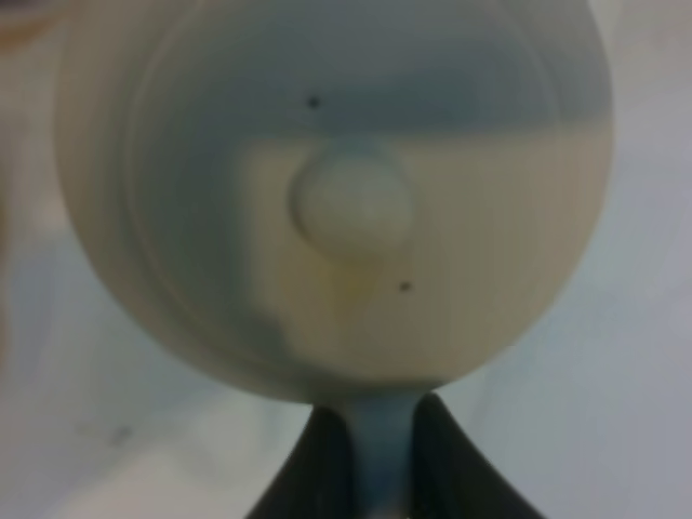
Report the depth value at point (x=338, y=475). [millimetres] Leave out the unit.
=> 91
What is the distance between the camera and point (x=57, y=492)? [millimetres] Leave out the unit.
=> 207
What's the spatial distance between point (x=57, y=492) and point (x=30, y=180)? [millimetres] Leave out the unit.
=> 102
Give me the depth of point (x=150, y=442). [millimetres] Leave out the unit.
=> 228
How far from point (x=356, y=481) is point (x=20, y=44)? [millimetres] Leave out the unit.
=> 127
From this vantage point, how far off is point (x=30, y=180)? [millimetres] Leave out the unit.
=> 168
